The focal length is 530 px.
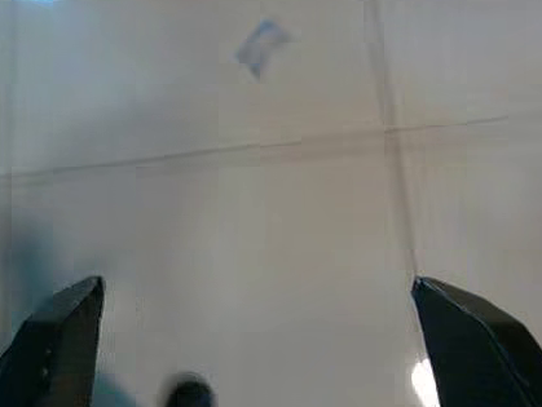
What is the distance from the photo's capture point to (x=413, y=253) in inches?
25.47

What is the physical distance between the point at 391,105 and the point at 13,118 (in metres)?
0.535

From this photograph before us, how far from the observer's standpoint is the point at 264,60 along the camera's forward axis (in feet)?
2.401

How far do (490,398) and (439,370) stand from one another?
20 mm

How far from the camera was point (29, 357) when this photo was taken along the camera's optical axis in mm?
75

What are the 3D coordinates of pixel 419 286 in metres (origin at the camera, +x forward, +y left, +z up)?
(0.118, -0.032, -0.018)

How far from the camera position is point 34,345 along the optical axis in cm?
7.7

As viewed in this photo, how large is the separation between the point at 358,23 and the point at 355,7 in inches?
1.04

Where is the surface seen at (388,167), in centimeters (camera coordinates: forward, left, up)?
(67.5, -14.6, 4.5)

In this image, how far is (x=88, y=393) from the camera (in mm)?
97

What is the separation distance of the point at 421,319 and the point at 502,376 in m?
0.035

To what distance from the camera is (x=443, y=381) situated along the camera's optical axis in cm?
10.3

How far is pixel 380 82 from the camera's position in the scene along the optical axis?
2.311 ft

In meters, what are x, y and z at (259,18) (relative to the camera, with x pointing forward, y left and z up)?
(0.750, 0.018, 0.261)

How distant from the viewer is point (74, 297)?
3.68 inches

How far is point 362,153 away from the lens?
2.236 ft

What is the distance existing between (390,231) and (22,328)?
0.603 metres
